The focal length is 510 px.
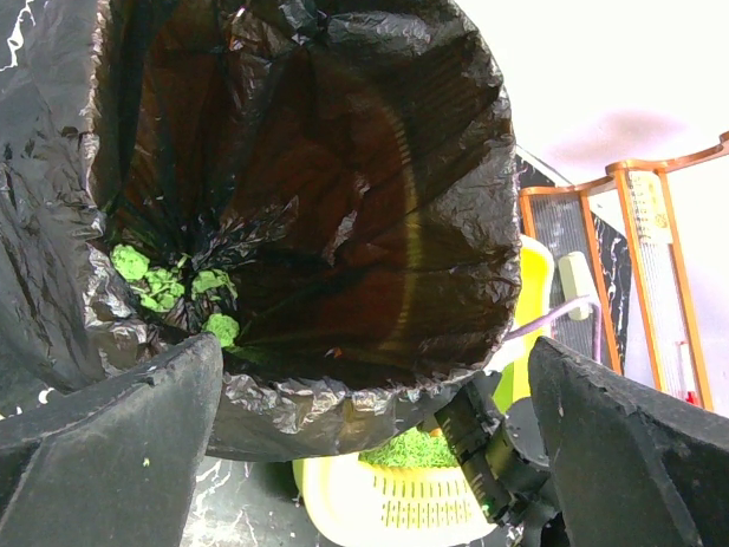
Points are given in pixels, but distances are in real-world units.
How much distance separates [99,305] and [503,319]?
215 mm

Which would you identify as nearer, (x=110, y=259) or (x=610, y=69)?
(x=110, y=259)

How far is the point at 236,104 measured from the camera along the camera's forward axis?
0.356m

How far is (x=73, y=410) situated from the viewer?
88 millimetres

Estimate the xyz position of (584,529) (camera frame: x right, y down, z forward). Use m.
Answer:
(0.047, 0.055, 0.106)

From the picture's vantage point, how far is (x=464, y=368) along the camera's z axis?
28.3 cm

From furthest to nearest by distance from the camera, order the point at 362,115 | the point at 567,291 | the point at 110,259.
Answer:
the point at 567,291, the point at 362,115, the point at 110,259

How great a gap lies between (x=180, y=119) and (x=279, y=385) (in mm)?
244

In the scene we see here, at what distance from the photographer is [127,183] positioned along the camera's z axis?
1.228 ft

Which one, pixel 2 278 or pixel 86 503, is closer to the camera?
pixel 86 503

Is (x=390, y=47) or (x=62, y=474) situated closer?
(x=62, y=474)

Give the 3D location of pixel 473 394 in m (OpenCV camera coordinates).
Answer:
(0.096, 0.106, 0.445)

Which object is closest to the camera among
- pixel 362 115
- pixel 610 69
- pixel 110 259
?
pixel 110 259

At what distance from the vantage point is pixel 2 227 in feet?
0.656

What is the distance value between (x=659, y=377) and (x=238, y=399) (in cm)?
67.0

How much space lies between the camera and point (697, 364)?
0.734m

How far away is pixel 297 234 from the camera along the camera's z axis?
494 mm

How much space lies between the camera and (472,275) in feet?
1.100

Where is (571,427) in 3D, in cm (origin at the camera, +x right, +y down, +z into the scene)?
(4.7, 3.5, 11.3)

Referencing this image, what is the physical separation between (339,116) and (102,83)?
224mm

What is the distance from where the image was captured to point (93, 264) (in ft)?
0.600

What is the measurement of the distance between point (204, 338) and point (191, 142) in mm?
291

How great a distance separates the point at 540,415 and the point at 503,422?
0.843ft
